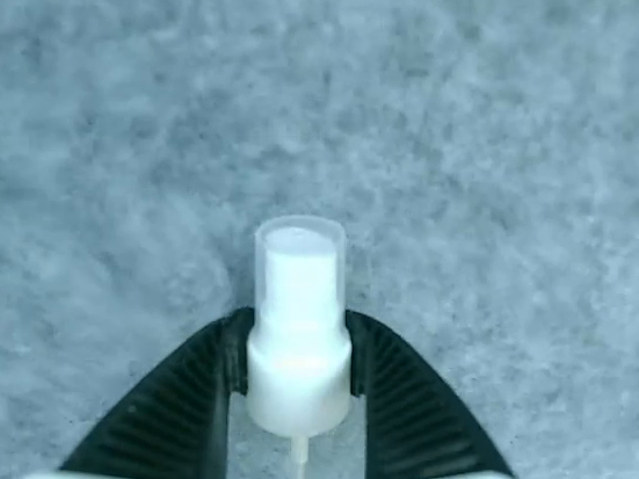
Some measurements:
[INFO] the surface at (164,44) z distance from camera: 0.103 m
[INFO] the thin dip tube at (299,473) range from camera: 0.156 m
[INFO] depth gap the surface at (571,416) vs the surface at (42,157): 0.027 m
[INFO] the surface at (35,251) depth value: 0.126 m
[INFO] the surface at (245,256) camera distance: 0.124 m
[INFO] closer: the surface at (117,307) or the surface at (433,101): The surface at (433,101)
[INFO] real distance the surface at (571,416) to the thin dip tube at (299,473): 0.078 m
